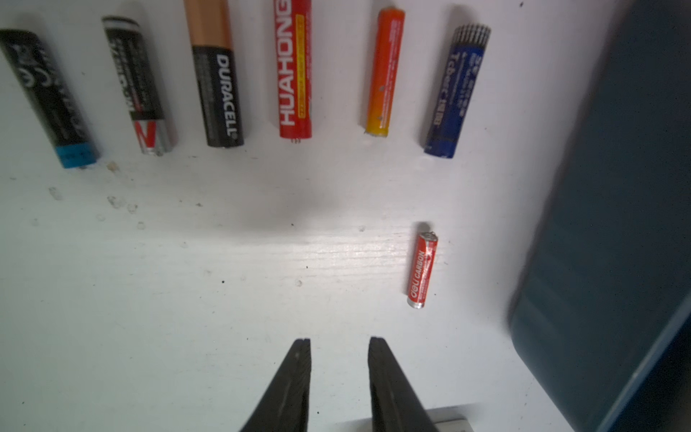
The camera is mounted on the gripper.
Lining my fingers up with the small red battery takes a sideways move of 4.4 centimetres right.
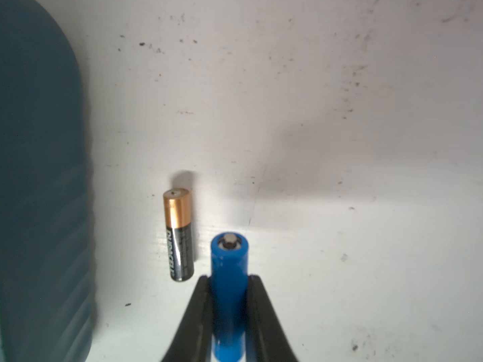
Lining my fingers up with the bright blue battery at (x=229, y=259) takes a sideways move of 0.2 centimetres right.
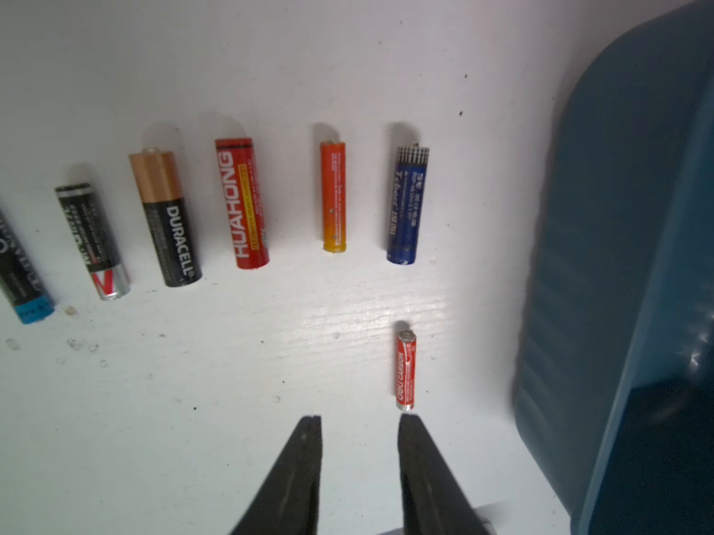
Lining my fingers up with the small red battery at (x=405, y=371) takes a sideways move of 2.2 centimetres right.
